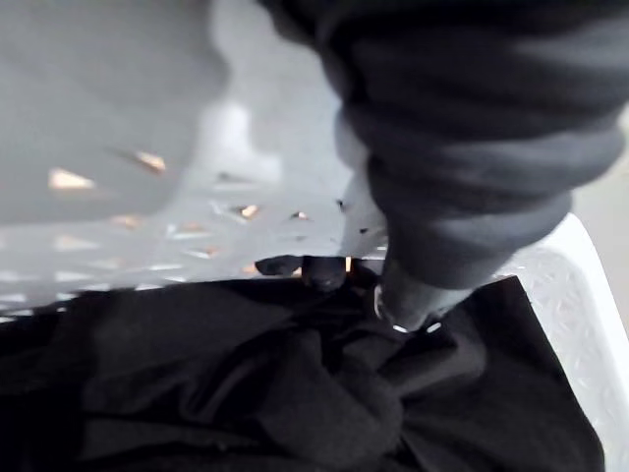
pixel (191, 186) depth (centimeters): 6.5
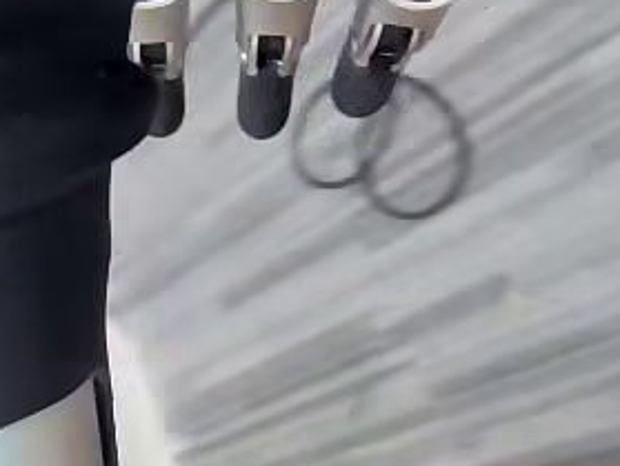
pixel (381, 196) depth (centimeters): 72.6
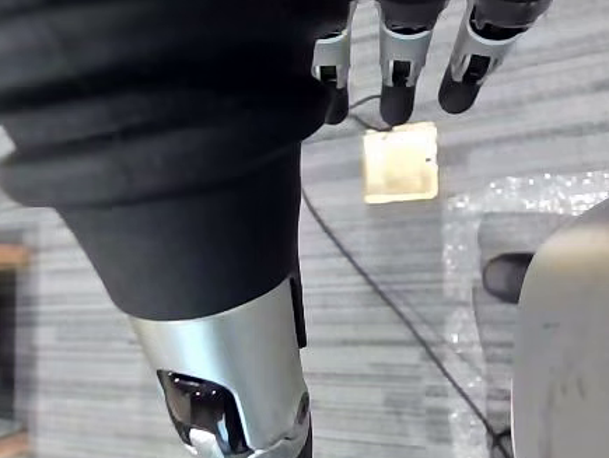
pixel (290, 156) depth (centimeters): 6.9
